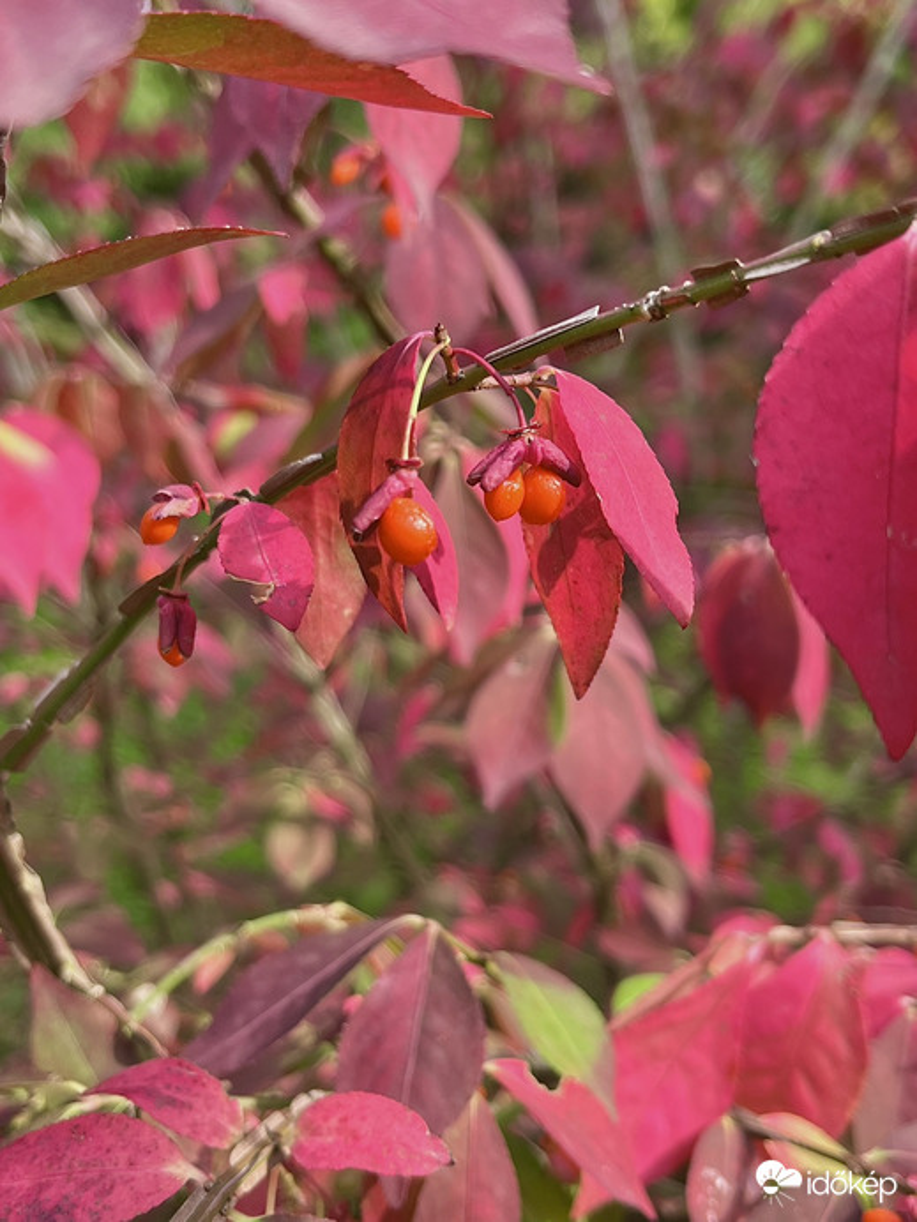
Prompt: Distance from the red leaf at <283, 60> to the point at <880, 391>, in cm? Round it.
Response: 9cm

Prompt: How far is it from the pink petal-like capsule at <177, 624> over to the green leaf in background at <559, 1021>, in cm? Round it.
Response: 12cm

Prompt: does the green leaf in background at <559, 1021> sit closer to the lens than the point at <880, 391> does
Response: Nope

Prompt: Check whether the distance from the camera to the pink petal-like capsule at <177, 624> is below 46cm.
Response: Yep

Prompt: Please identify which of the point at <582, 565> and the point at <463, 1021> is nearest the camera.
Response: The point at <582, 565>

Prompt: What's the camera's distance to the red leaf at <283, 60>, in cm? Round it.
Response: 20cm

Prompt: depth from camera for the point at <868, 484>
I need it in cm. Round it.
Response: 21cm

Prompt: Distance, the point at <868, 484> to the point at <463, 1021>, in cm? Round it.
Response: 13cm

